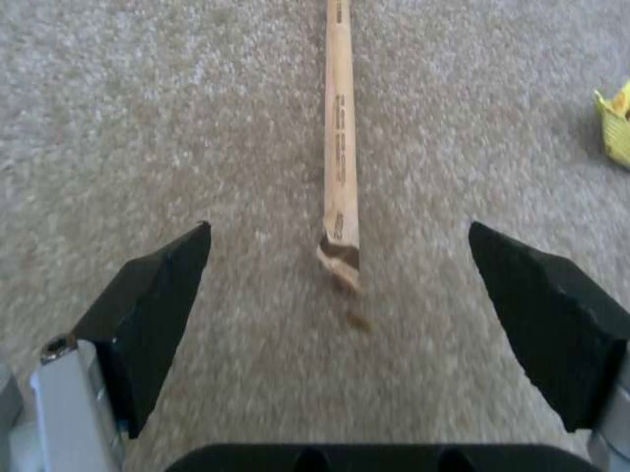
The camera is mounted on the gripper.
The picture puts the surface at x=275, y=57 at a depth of 205 mm.
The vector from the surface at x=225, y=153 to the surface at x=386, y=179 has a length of 90 mm.
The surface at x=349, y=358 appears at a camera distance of 137 mm.
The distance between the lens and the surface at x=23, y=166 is 145 mm.
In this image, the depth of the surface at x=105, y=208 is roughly 144 mm.
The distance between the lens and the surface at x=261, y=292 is 142 mm.
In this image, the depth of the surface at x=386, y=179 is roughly 181 mm.
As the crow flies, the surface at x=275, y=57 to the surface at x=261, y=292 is 122 mm.
